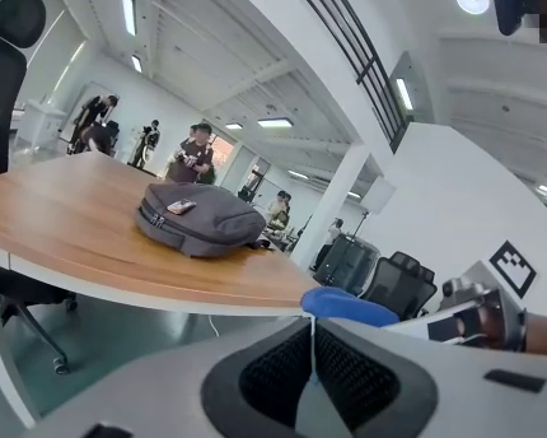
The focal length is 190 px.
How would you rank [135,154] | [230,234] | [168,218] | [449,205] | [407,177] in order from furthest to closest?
[135,154]
[407,177]
[449,205]
[230,234]
[168,218]

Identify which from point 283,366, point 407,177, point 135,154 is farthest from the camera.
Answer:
point 135,154

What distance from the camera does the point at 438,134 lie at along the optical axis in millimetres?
2618

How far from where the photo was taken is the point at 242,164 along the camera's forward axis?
5.104 meters

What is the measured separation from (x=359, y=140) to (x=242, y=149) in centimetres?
324.0

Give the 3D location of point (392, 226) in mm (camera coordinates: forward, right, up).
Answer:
(2736, 1923, -112)

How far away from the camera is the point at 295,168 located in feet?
16.166

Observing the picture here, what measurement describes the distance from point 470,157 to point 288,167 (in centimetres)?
408.0

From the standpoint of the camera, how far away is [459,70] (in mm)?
1965

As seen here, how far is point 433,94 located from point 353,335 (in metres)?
5.177

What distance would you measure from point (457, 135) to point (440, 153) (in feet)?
1.782

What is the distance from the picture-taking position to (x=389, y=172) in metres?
3.072

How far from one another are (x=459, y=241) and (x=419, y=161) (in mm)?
1597

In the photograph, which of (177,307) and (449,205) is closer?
(177,307)

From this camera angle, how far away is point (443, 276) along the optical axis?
1.996m

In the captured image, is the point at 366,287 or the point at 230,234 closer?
the point at 230,234

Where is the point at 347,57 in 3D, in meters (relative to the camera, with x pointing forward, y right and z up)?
(2.014, 0.907, 2.198)

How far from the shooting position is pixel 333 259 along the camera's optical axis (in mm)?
2406

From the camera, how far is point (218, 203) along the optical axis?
58.2 centimetres

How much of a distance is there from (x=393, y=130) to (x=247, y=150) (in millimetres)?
3590

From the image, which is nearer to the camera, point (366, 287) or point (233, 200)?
point (233, 200)

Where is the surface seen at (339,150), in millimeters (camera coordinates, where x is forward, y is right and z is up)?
(3544, 1271, 1375)

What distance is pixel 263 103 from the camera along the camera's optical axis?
11.458 ft
